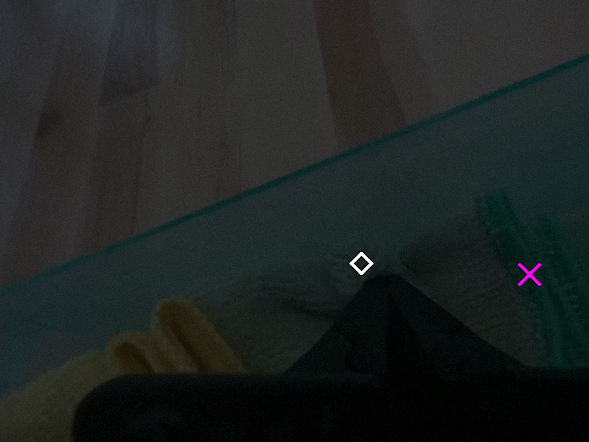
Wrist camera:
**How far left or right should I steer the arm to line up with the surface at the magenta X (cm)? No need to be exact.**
right 4

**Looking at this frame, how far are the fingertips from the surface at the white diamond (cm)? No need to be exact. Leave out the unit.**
1

